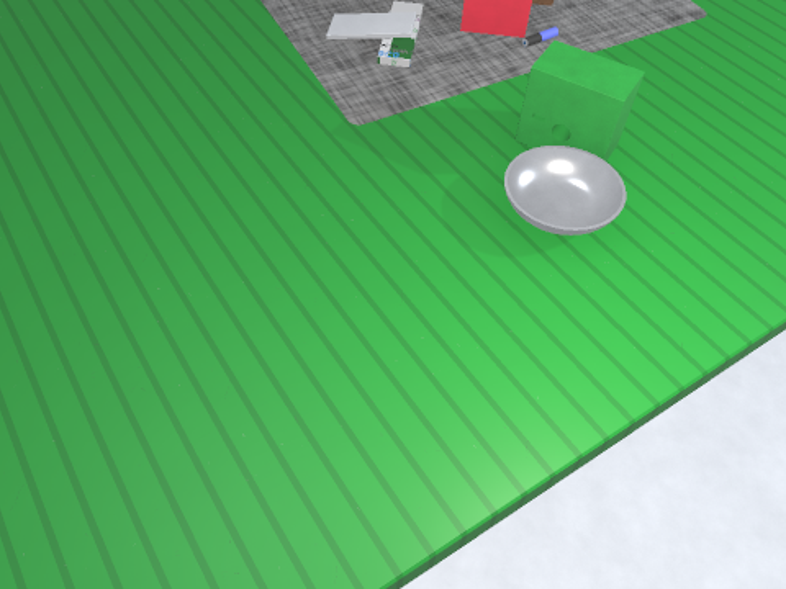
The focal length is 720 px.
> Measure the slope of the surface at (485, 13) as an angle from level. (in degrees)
~90 deg
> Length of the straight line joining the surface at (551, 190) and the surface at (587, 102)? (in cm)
~8.3 cm
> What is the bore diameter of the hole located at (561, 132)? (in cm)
~1.9 cm
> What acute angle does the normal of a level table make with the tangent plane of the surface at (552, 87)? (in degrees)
~0 deg
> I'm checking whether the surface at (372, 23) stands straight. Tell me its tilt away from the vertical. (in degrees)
~82 deg
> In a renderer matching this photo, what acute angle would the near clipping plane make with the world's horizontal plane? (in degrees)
~37 deg
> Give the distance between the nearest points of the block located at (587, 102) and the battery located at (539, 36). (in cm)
~11.2 cm
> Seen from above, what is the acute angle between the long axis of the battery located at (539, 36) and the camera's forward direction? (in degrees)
~55 deg
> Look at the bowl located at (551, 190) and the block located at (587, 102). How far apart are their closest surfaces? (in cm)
~0.9 cm
